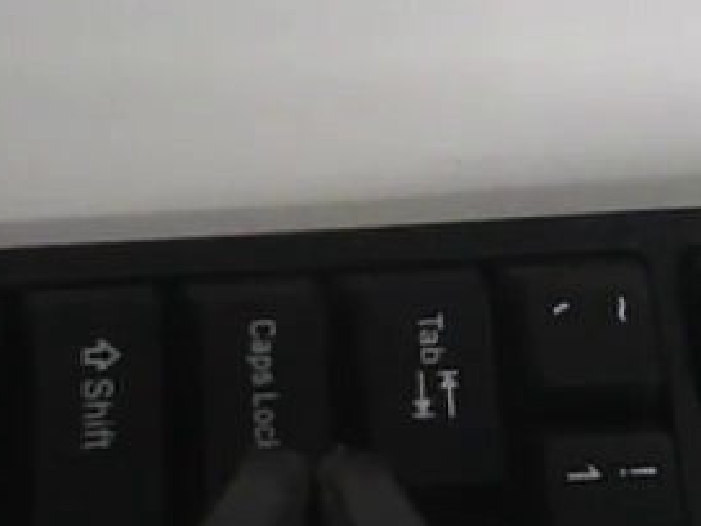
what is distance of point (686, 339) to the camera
14.8 cm from the camera.
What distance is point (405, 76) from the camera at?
I'd estimate 17.6 cm.
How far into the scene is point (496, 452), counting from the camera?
Somewhere near 14.2 cm.
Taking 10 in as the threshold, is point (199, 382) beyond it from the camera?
no
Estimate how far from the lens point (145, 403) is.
The camera is 14.2 cm from point (145, 403).
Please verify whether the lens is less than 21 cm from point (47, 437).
yes
